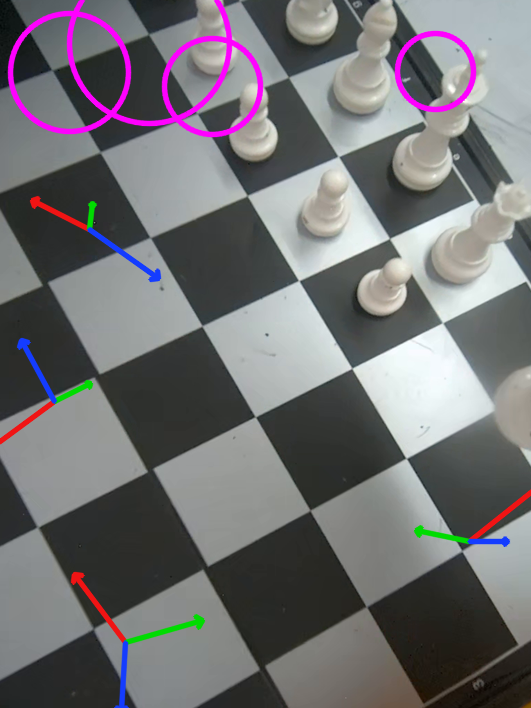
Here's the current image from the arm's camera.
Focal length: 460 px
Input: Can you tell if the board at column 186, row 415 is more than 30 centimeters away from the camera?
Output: nope
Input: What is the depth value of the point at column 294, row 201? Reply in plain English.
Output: The depth at the point at column 294, row 201 is 17.6 centimeters.
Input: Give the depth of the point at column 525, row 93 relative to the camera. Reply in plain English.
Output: Relative to the camera, the point at column 525, row 93 sits at a depth of 21.5 centimeters.
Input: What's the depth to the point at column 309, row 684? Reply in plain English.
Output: The distance between the lens and the point at column 309, row 684 is 13.8 centimeters.
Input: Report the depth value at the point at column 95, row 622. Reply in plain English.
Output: The camera is separated from the point at column 95, row 622 by 14.2 centimeters.
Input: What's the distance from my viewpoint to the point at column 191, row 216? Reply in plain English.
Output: The photo places the point at column 191, row 216 at a depth of 17.4 centimeters.
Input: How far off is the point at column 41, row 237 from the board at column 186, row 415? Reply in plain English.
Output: Between the board at column 186, row 415 and the point at column 41, row 237, the distance is 7.7 centimeters.
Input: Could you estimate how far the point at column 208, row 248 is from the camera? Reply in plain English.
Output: The camera is separated from the point at column 208, row 248 by 17.1 centimeters.
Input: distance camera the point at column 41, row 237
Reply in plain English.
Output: From where the picture was taken, the point at column 41, row 237 is about 17.1 centimeters away.
